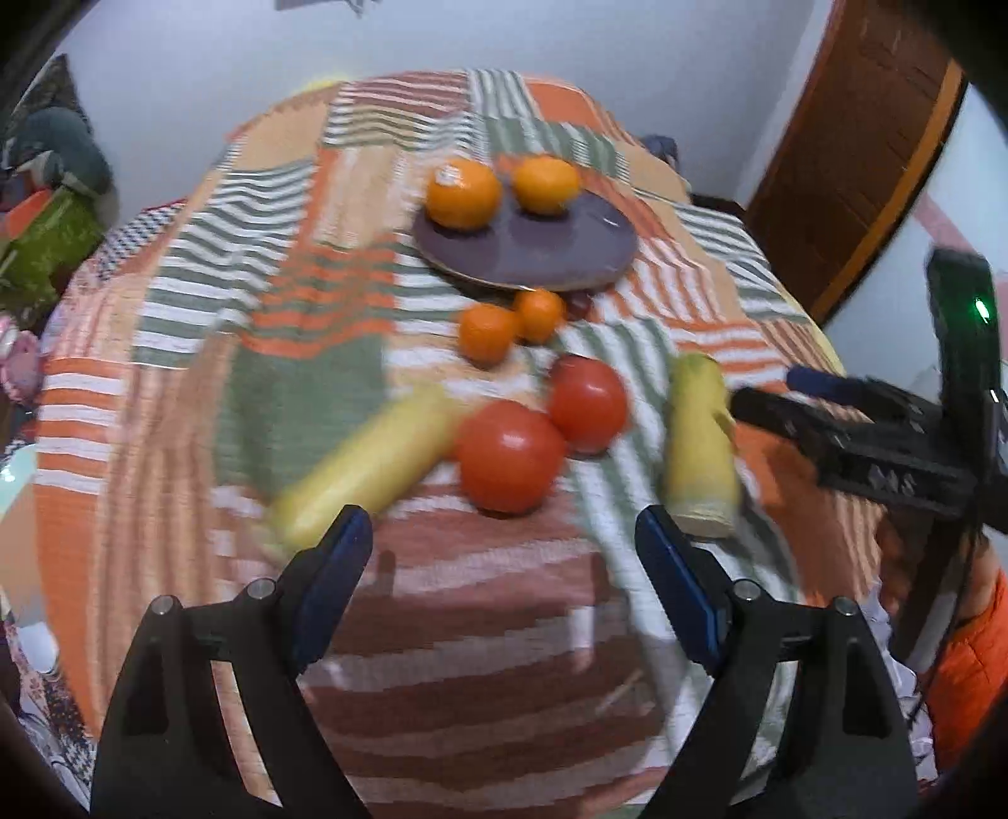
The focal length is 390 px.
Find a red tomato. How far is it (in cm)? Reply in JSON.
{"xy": [509, 450], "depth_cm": 15.7}
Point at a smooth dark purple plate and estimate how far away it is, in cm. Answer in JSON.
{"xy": [586, 248], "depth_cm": 30.2}
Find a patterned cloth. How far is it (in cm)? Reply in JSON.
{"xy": [502, 666], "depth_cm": 13.1}
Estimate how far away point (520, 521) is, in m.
0.173
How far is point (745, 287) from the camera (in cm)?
31.4
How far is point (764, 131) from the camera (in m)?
1.323
